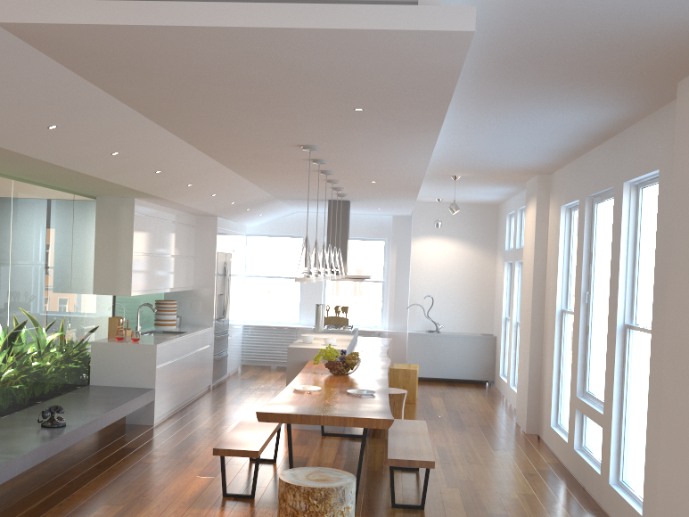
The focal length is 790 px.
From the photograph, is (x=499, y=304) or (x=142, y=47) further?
(x=499, y=304)

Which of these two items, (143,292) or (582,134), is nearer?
(582,134)

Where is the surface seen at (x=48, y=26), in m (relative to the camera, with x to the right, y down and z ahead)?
(-1.13, -0.88, 3.02)

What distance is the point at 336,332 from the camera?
995cm

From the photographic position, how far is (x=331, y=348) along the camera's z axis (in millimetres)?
6969

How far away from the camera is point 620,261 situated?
559 centimetres

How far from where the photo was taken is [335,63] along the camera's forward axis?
11.2ft

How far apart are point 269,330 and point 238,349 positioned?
907 millimetres

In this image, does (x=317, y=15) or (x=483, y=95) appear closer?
(x=317, y=15)

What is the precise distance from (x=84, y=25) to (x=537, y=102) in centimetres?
284

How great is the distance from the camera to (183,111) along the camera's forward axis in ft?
15.2

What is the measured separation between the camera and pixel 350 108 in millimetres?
4341

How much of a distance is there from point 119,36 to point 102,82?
2.91 ft

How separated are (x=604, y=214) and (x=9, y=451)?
15.5ft

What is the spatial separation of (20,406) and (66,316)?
3.64 feet

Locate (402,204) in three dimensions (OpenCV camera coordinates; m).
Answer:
(0.77, -0.71, 10.51)

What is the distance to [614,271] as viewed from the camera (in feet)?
18.7

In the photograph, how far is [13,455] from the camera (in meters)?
4.99

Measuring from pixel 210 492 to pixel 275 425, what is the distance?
0.80m

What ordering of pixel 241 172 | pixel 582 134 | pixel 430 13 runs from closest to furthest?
pixel 430 13 → pixel 582 134 → pixel 241 172

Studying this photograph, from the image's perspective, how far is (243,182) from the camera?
8.30 m

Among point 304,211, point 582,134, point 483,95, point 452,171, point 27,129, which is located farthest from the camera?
point 304,211

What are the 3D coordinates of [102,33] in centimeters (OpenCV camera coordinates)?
(-94, -87, 309)
